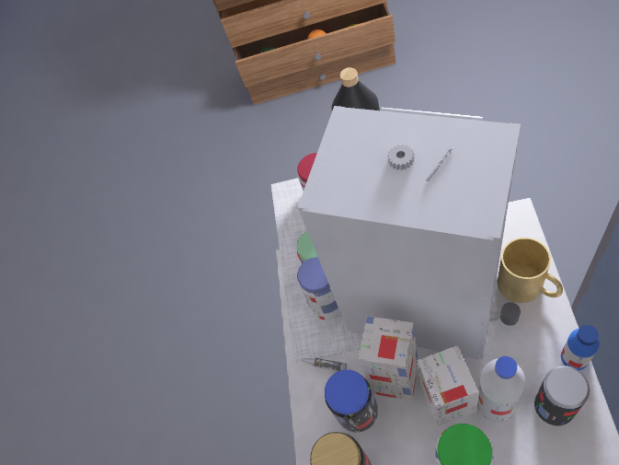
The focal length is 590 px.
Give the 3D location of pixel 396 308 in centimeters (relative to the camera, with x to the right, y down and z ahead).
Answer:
(14.2, 12.4, 94.3)

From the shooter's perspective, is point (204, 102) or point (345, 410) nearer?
point (345, 410)

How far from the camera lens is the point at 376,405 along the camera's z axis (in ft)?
3.298

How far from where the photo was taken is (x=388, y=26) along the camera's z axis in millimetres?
2274

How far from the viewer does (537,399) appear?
3.084 feet

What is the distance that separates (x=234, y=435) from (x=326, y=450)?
1.024 metres

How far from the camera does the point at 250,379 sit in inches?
75.01

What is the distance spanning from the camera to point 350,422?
0.948 meters

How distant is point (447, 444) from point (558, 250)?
124.5 centimetres

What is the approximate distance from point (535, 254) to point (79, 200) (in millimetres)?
1967

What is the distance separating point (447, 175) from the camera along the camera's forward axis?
73.4 centimetres

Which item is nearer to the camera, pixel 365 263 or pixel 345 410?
pixel 365 263

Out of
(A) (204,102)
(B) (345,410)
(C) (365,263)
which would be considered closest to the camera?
(C) (365,263)

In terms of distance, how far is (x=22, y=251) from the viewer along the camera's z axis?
2383 mm

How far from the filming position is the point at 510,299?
1078mm

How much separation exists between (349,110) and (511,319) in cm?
49.2

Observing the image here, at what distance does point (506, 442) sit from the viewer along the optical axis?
95.9 centimetres

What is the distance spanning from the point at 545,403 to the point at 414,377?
0.218 metres

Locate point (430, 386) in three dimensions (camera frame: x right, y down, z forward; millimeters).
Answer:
(191, 241, 908)

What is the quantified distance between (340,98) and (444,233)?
1.477 feet

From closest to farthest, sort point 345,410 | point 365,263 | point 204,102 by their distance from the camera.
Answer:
point 365,263 < point 345,410 < point 204,102

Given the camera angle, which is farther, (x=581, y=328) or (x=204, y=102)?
(x=204, y=102)

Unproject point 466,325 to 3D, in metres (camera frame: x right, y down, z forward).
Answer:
(0.249, 0.147, 0.917)
